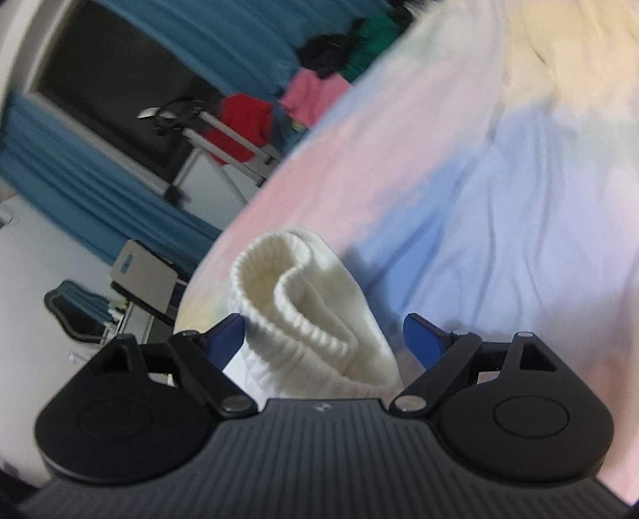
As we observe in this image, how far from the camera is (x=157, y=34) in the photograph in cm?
109.2

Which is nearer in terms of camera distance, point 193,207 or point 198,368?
point 198,368

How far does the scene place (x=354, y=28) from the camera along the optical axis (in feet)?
3.38

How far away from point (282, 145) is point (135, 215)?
1133 mm

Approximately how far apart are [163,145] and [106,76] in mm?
688

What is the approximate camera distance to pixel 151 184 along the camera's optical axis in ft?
5.68

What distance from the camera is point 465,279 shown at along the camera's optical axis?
0.18 metres

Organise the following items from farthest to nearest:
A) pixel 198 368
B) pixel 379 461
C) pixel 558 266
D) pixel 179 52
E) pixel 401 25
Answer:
pixel 179 52
pixel 401 25
pixel 558 266
pixel 198 368
pixel 379 461

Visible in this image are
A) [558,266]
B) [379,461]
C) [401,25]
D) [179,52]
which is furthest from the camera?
[179,52]

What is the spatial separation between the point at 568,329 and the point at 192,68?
1.76 metres

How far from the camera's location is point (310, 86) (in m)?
1.24

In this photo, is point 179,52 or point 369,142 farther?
point 179,52

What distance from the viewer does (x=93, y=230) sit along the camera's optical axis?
5.625ft

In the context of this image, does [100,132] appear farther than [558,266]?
Yes

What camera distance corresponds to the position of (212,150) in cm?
110.6

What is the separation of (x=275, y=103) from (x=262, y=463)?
1.56 m

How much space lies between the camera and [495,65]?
26.0cm

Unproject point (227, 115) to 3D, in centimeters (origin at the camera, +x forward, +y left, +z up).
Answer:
(122.1, 45.4, 63.7)

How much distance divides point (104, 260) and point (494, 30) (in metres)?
2.53

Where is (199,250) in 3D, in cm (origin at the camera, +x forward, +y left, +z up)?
(194.4, 88.1, 1.9)

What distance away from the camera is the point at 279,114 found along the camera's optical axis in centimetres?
137.1

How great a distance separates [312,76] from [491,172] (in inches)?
51.82

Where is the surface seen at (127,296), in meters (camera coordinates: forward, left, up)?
(1.220, 0.979, -0.215)
